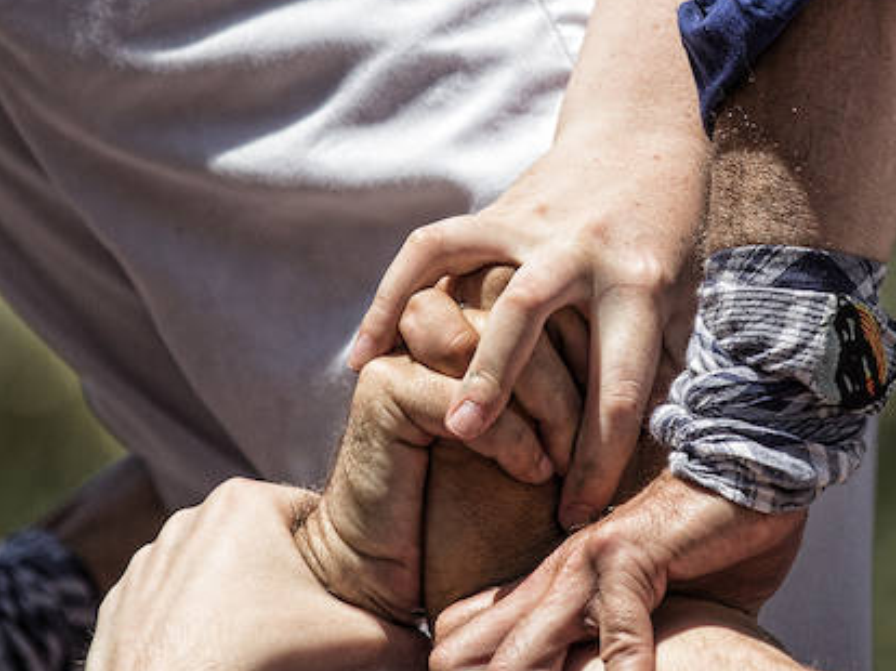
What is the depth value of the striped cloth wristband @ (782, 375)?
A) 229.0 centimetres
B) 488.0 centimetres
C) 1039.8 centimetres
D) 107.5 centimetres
D) 107.5 centimetres
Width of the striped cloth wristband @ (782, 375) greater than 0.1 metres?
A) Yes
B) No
B) No
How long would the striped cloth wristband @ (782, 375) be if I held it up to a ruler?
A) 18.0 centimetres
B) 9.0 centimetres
B) 9.0 centimetres
